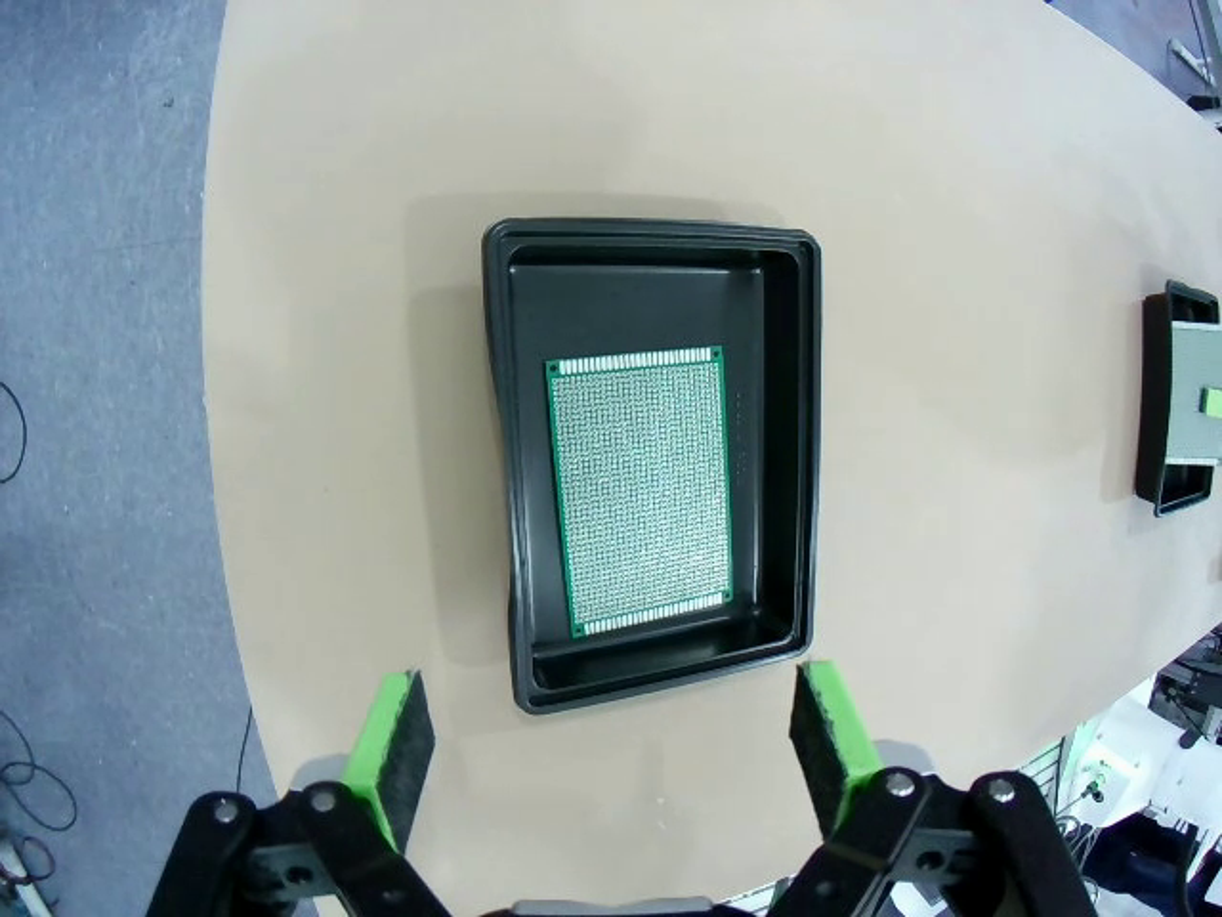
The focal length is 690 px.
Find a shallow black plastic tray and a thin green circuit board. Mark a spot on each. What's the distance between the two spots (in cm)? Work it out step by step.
Shallow black plastic tray: pixel (575, 287), depth: about 27.0 cm
Thin green circuit board: pixel (638, 419), depth: about 28.8 cm
Gap across the image: about 5.8 cm
Depth gap = 28.8 - 27.0 = 1.8 cm
Distance = sqrt(gap across the image^2 + depth gap^2) = sqrt(5.8^2 + 1.8^2) = 6.1 cm
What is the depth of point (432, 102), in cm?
23.8
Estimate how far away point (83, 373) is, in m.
0.885
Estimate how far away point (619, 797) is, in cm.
32.1
